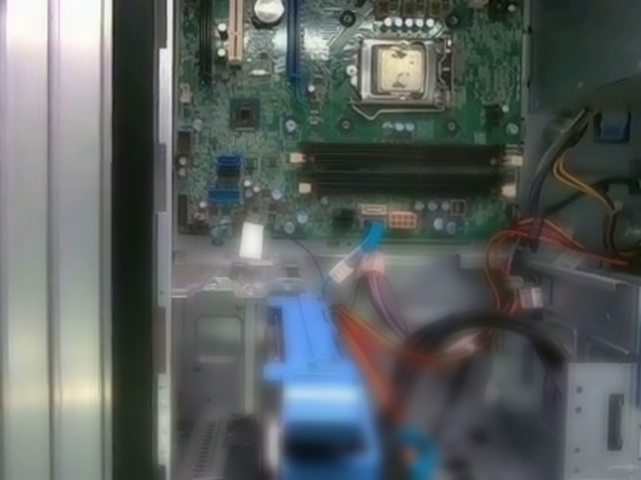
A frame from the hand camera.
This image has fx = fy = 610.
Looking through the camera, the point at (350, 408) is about 0.14 m away.
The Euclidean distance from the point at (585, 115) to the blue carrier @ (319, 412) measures 0.37 m.
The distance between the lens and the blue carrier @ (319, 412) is 0.13 m.
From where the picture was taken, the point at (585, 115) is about 0.43 m away.
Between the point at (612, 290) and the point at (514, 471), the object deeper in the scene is the point at (514, 471).
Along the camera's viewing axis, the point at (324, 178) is 0.43 m out.
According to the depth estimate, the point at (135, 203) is 0.27 m from the camera.
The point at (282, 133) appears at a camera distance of 0.43 m.
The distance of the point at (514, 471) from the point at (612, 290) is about 0.16 m.
